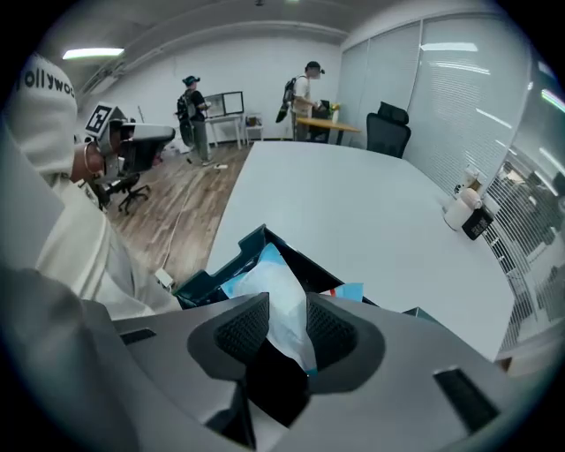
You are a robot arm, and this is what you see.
Q1. i need the depth for the spot at column 289, row 128
(a) 31cm
(b) 281cm
(c) 135cm
(d) 65cm
A1. (b) 281cm

Q2. How far away does the spot at column 195, row 167 sit from the point where this was shot?
(a) 128cm
(b) 208cm
A2. (b) 208cm

Q3. Less than 60cm from the camera: is that where the spot at column 335, row 108 is?
(a) No
(b) Yes
A3. (a) No

Q4. What distance separates the spot at column 291, row 152 from the camera?
(a) 88cm
(b) 155cm
(c) 50cm
(d) 274cm
A4. (c) 50cm

Q5. what is the distance from camera to the spot at column 233, row 167 minus the distance to the spot at column 163, row 248
(a) 787cm
(b) 203cm
(c) 400cm
(d) 103cm
A5. (d) 103cm

Q6. Please verify whether the lens is less than 18cm from the spot at column 290, row 169.
(a) No
(b) Yes
A6. (a) No

Q7. Measure the spot at column 335, row 108 to the spot at column 233, row 167, straight line.
(a) 283cm
(b) 180cm
A7. (b) 180cm

